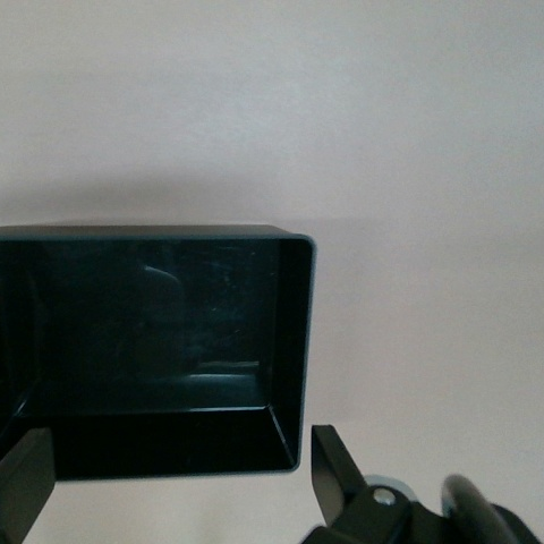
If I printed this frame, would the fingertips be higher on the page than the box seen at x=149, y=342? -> no
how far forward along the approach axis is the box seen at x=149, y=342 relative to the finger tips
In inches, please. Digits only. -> 12.0
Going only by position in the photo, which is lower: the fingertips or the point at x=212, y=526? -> the point at x=212, y=526
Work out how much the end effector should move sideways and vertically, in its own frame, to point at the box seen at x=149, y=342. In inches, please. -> left by 2.1, then down by 2.0
